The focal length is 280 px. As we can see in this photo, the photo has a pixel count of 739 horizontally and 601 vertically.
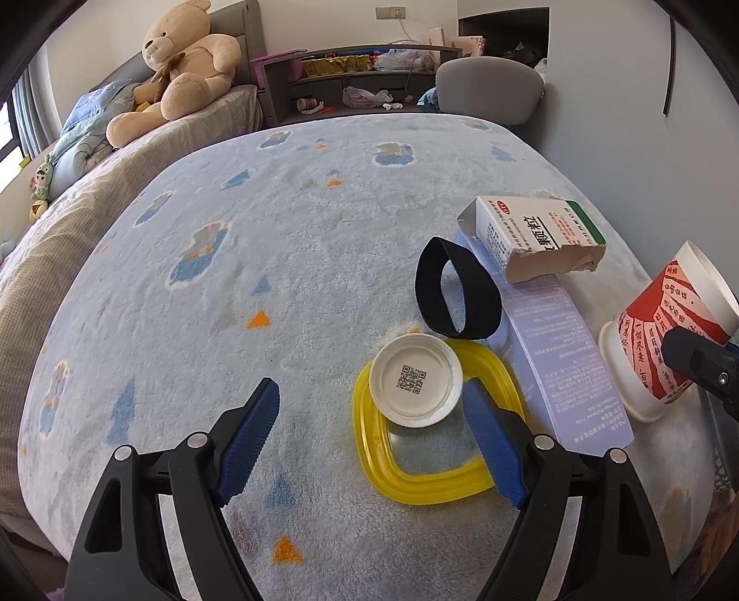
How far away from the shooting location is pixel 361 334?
15.7cm

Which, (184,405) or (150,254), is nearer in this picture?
(184,405)

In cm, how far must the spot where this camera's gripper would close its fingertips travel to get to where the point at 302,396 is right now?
3.5

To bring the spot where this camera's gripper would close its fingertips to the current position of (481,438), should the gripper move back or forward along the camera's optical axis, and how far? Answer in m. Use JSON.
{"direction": "back", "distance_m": 0.039}

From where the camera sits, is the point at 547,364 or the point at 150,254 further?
the point at 150,254

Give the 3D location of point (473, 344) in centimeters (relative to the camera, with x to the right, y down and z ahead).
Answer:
(4.8, 1.3, 12.8)

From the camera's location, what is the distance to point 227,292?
184mm

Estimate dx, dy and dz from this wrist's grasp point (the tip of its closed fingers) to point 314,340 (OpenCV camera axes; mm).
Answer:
(-31, -21, 26)

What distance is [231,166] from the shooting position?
1.124 feet

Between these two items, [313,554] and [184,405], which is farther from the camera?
[184,405]

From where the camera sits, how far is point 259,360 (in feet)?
0.49

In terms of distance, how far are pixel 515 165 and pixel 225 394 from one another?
37.8 cm

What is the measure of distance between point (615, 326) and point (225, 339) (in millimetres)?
259

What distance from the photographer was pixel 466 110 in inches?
26.05

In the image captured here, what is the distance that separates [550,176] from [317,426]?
36.9 cm

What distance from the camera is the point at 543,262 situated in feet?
0.38

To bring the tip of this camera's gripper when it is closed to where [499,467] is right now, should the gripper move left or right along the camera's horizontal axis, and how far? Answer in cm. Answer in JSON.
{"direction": "right", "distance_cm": 4.1}

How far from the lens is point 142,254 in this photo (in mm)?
233

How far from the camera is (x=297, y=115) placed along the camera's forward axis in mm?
1024

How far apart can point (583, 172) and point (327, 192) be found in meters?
0.74

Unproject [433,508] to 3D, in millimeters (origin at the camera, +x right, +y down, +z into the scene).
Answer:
(27, 83, 100)

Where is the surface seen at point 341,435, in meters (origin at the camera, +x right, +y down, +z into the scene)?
(-0.014, 0.056, 0.124)

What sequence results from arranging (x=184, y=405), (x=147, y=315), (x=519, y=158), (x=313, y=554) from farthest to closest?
1. (x=519, y=158)
2. (x=147, y=315)
3. (x=184, y=405)
4. (x=313, y=554)

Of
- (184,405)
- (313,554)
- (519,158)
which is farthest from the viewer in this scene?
(519,158)

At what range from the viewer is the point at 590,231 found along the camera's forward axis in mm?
118

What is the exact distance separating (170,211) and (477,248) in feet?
1.18

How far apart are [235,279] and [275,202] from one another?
104 millimetres
